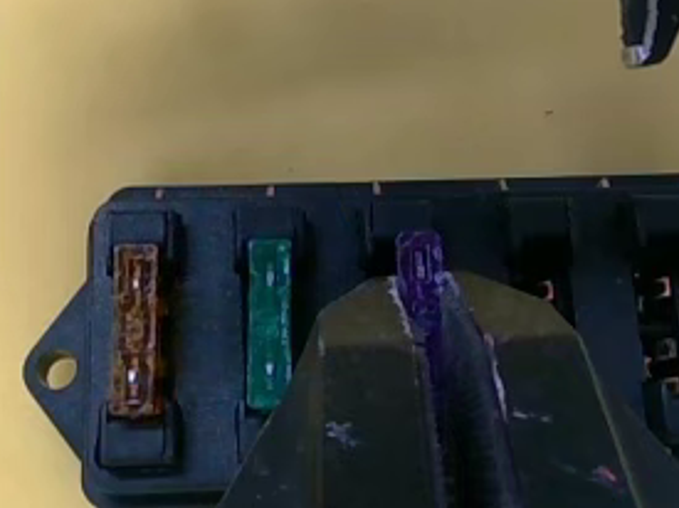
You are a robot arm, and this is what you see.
If you measured straight from the purple fuse seen at (413,267) to the green fuse seen at (267,324) with a ruler, what would you get? Roughly is fine.
Answer:
0.02m
From where this photo was taken, how far away is the orange fuse seen at (139,336)? Roughly is fine.
Answer:
0.11m
the purple fuse seen at (413,267) further than 0.05m from cam
(Y/N)
Answer:
Y
Please determine how far apart the point at (364,265) and the orange fuse seen at (139,336) are. Roughly is fine.
Answer:
0.03m
How much distance separates the camera from the green fuse seen at (267,324)? Roughly is fine.
Answer:
0.11m
The point at (443,356) or the point at (418,491): which one is farther away from the camera?
Answer:
The point at (443,356)
What's the range from the camera to the point at (537,385)? Roughly is fine.
Answer:
0.07m
